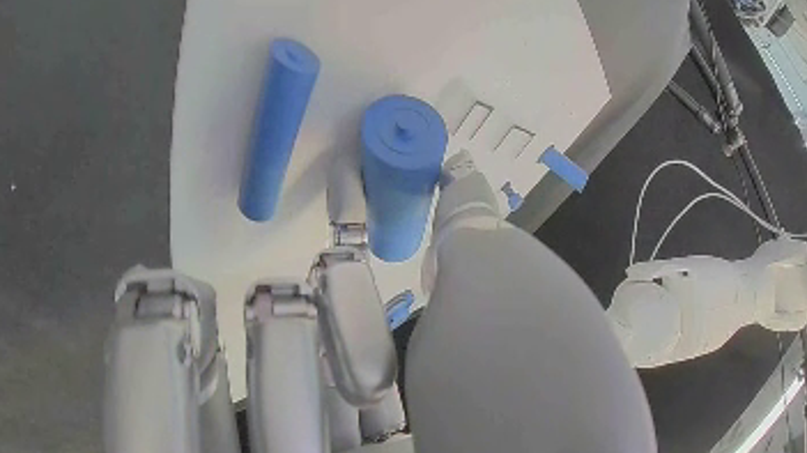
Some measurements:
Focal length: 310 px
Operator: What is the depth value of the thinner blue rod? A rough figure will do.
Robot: 3 inches
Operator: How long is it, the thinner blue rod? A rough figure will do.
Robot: 2 inches
